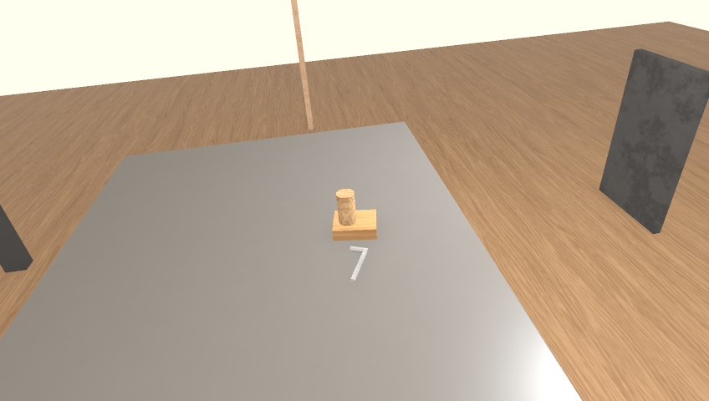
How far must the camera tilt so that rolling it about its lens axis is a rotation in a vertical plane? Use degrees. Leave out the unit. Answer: 32
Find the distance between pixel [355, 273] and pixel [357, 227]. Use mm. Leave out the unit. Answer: 114
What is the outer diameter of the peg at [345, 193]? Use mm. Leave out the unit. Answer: 35
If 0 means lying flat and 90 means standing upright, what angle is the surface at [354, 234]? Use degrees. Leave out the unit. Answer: 88
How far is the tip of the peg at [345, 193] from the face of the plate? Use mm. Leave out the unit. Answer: 64
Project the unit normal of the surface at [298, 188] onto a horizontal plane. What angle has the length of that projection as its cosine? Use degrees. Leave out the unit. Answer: 90
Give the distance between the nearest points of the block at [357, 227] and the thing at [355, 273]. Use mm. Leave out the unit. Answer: 26
